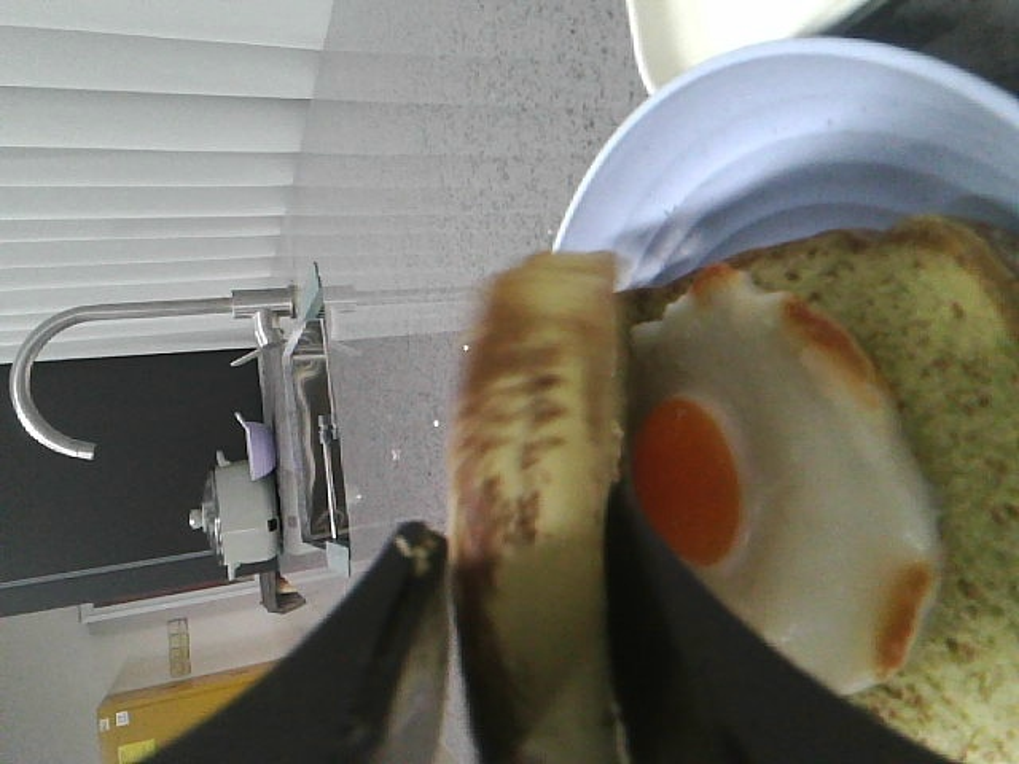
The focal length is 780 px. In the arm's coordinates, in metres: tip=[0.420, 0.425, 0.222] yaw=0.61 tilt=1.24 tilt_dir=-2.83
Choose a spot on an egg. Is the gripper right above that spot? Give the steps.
Egg: at (763, 476)
Going straight down, the gripper lands at: (847, 533)
Gap right in the image ≈ -0.020 m
Gap up in the image ≈ 0.006 m
Image right, in the arm's axes = (cos(yaw), sin(yaw)) = (cos(0.61), sin(0.61)) = (0.820, 0.573)
Image up, in the arm's axes = (-sin(yaw), cos(yaw)) = (-0.573, 0.820)
Move = gap right × image right + gap up × image up = -0.020 × (0.820, 0.573) + 0.006 × (-0.573, 0.820) = (-0.020, -0.007) m
Goal = tip + move = (0.420, 0.425) + (-0.020, -0.007) = (0.400, 0.418) m
Length of the move = √((-0.020)² + (-0.007)²) = 0.021 m
Lined up (within 0.02 m)? 0.021 ≥ 0.02, so no
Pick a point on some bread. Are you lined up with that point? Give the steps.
Bread: at (535, 463)
Going straight down, the gripper lands at: (847, 533)
Gap right in the image ≈ 0.010 m (measured in the arm's xy plane; from this camera angle, the point appears left of the landing spot)
Gap up in the image ≈ 0.019 m
Image right, in the arm's axes = (cos(yaw), sin(yaw)) = (cos(0.61), sin(0.61)) = (0.820, 0.573)
Image up, in the arm's axes = (-sin(yaw), cos(yaw)) = (-0.573, 0.820)
Move = gap right × image right + gap up × image up = 0.010 × (0.820, 0.573) + 0.019 × (-0.573, 0.820) = (-0.003, 0.021) m
Goal = tip + move = (0.420, 0.425) + (-0.003, 0.021) = (0.417, 0.446) m
Length of the move = √((-0.003)² + 0.021²) = 0.021 m
Lined up (within 0.02 m)? 0.021 ≥ 0.02, so no
